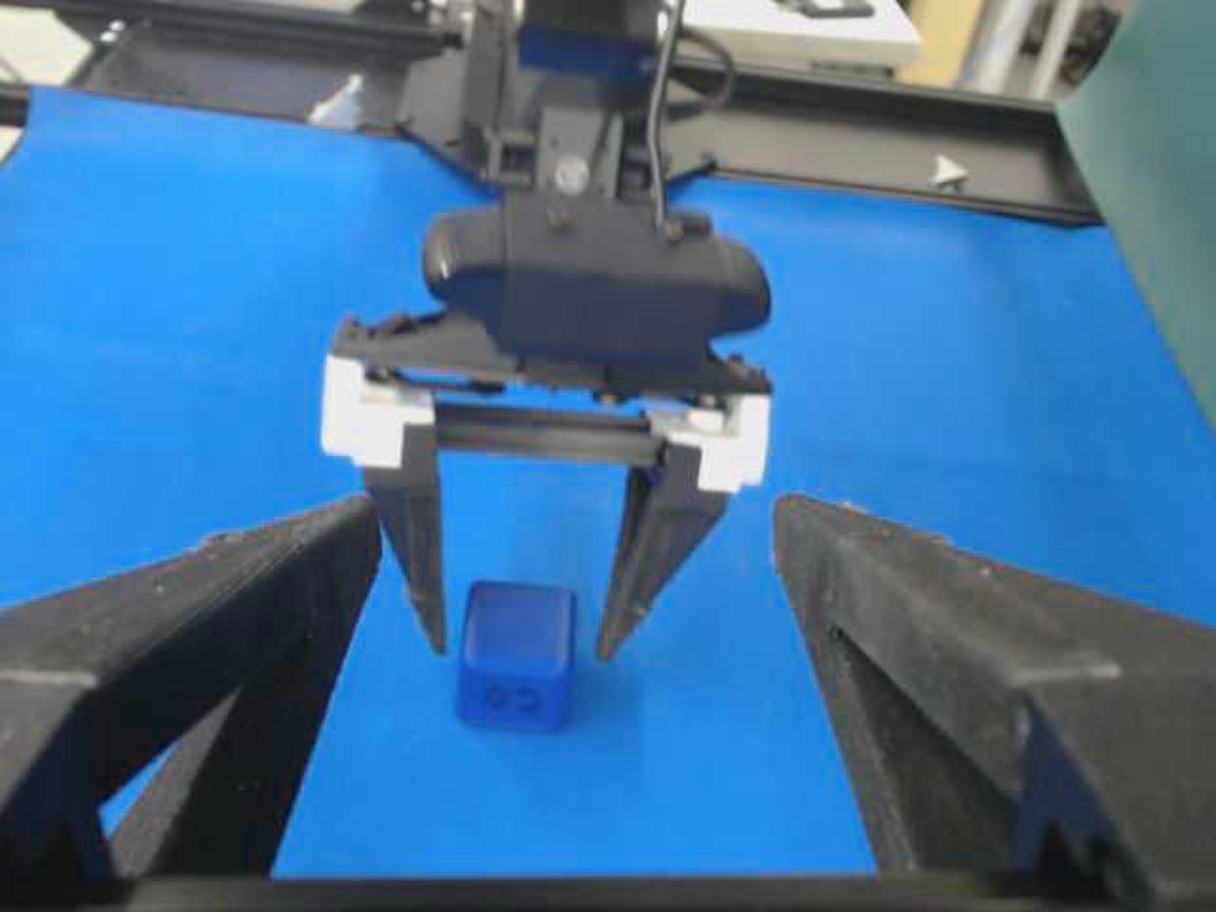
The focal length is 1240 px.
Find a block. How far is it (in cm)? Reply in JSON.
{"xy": [515, 652], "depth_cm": 43.6}
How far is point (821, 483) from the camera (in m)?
0.585
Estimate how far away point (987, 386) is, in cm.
66.0
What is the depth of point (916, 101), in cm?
89.2
